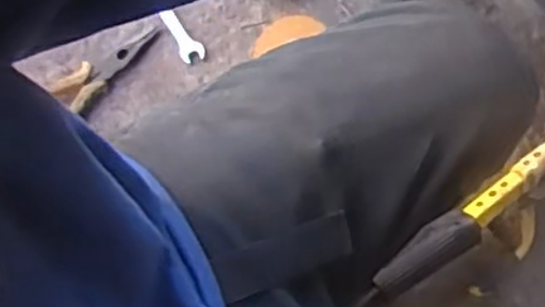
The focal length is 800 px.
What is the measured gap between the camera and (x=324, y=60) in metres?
0.56

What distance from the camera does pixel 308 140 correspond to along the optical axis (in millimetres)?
532

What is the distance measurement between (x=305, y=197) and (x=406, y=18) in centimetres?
15.2

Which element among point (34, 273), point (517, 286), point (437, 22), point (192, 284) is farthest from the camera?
point (517, 286)

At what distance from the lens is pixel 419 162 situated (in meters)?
0.54

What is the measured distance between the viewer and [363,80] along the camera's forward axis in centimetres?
53.7

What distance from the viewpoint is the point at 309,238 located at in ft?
1.78

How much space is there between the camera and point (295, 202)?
0.54m

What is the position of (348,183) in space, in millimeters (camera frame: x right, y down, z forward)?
(51, 20, 539)

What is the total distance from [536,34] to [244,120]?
46.1 cm

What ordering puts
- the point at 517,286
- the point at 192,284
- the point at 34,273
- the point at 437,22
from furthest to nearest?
the point at 517,286 → the point at 437,22 → the point at 192,284 → the point at 34,273

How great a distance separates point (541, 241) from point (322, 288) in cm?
36.7

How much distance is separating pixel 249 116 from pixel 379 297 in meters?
0.31

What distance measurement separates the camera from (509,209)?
81.3cm

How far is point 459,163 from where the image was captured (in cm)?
55.8

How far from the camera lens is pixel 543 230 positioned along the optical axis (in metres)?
0.82

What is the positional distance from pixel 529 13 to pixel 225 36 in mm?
337

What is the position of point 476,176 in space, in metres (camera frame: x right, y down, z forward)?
(0.148, 0.017, 0.573)

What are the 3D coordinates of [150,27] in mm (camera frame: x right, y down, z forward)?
(-131, -136, 876)

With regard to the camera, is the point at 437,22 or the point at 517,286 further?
the point at 517,286

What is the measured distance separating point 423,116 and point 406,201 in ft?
0.20

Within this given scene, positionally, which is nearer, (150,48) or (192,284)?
(192,284)

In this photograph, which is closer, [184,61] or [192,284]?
[192,284]
